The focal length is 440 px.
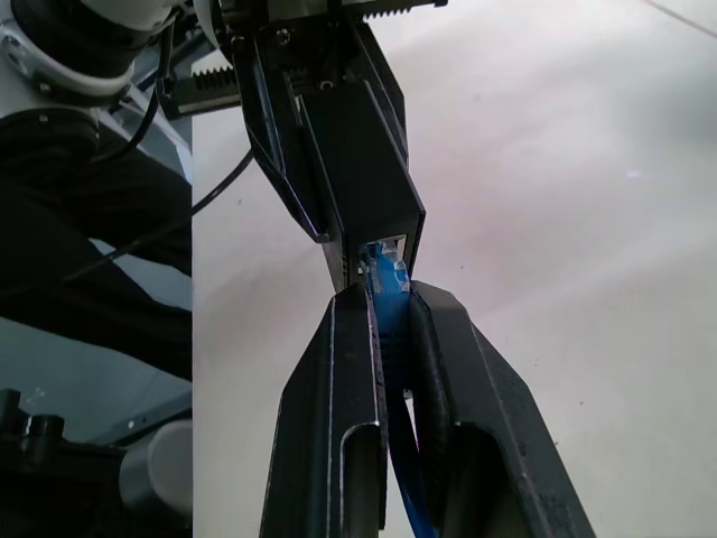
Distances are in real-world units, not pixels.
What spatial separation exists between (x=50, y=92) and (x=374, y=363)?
24.4cm

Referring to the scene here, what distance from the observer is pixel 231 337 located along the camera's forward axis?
0.29 metres

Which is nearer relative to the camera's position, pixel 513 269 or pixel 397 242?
pixel 397 242

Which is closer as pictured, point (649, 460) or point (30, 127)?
point (649, 460)

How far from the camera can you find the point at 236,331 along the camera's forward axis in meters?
0.29

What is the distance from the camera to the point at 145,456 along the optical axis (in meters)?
0.40

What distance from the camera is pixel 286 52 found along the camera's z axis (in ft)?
0.40

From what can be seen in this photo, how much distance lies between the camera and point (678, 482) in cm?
15.6

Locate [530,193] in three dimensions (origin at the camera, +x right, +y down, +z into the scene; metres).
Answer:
(0.101, -0.043, 0.250)

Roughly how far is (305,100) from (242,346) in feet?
0.68

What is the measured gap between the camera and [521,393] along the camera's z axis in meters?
0.06

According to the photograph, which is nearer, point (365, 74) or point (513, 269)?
point (365, 74)

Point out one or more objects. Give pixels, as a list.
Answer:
- blue Ethernet cable [388, 293]

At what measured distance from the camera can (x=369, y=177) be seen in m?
0.10

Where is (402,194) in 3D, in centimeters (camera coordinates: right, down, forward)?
(1.1, -1.6, 9.6)

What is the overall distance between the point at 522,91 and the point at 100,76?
257 mm

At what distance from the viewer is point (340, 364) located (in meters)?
0.07

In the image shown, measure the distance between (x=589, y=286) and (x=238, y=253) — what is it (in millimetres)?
235
